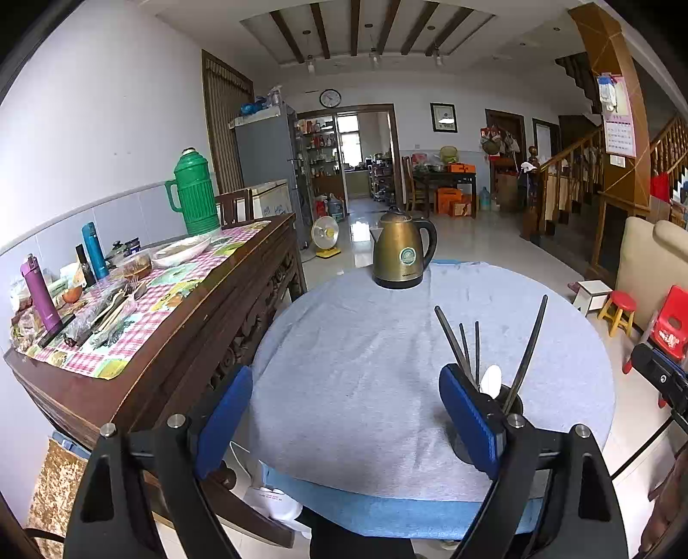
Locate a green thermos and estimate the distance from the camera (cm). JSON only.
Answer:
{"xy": [194, 194], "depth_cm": 70.4}

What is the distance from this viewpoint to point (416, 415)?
38.9cm

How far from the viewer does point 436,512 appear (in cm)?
23.6

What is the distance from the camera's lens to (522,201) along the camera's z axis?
3.634 metres

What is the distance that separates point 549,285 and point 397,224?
6.255 ft

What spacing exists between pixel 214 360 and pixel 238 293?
0.162m

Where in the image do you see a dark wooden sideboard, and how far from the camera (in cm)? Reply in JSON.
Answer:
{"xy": [194, 327], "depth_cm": 35.1}

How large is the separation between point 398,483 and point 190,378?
331mm

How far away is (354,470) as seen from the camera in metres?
0.317

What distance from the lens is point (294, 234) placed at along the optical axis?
1.022 meters

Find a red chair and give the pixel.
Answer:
[671, 327]

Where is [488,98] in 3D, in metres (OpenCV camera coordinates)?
(2.637, -3.590, 3.242)

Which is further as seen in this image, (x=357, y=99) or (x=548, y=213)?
(x=357, y=99)

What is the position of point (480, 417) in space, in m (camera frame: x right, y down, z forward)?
(0.046, 0.041, 0.073)

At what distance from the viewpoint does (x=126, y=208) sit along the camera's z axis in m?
1.040

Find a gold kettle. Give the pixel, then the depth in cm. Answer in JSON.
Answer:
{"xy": [402, 254], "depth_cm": 72.4}

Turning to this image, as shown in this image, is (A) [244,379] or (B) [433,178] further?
(B) [433,178]

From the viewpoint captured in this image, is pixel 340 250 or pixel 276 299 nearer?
pixel 276 299

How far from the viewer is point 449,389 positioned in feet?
0.328

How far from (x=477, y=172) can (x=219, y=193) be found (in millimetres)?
4228

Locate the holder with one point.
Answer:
(514, 398)

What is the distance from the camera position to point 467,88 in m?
3.218
